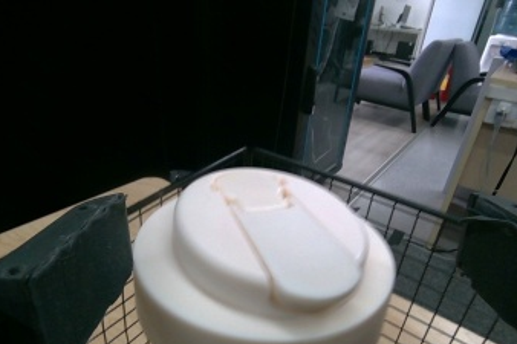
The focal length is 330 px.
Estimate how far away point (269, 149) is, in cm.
138.0
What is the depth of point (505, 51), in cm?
145.4
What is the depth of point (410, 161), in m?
2.338
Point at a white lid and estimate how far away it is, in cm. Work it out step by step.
Pixel: (271, 239)
Opposite edges: (174, 226), (364, 258)
Size in pixels = sqrt((364 - 174)**2 + (258 - 226)**2) = 193 px
True size ~ 5.6 cm
Depth = focal length * true size / size in pixels = 330 * 5.6 / 193 = 9.6 cm
